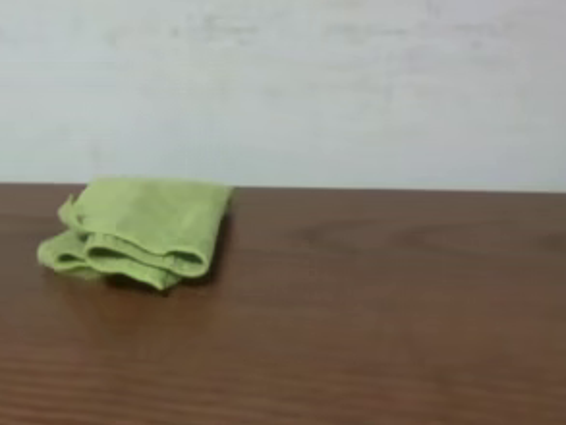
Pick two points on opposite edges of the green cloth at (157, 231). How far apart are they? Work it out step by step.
Actual size ≈ 12.5 cm
Edges: (60, 216), (214, 241)
Size in pixels = sqrt((214 - 60)^2 + (241 - 216)^2) = 156 px
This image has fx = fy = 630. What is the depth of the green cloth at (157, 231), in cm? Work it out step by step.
Distance from the camera = focal length * actual size / size in pixels = 630 * 12.5 / 156 = 50.5 cm
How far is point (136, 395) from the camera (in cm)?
37.2
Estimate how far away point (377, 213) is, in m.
0.568
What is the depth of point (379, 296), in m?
0.451
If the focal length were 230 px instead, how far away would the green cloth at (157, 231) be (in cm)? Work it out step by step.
Distance from the camera = focal length * actual size / size in pixels = 230 * 12.5 / 156 = 18.4 cm
